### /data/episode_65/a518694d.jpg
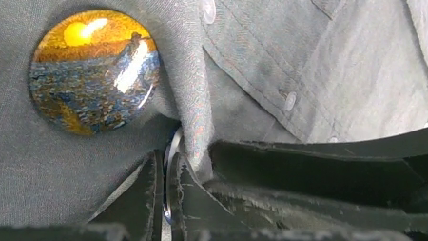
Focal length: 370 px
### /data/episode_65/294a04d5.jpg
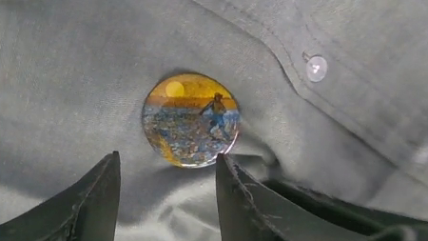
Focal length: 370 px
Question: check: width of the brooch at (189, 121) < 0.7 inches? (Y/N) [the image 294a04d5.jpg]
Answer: N

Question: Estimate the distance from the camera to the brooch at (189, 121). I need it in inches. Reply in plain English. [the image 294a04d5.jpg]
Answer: 6 inches or so.

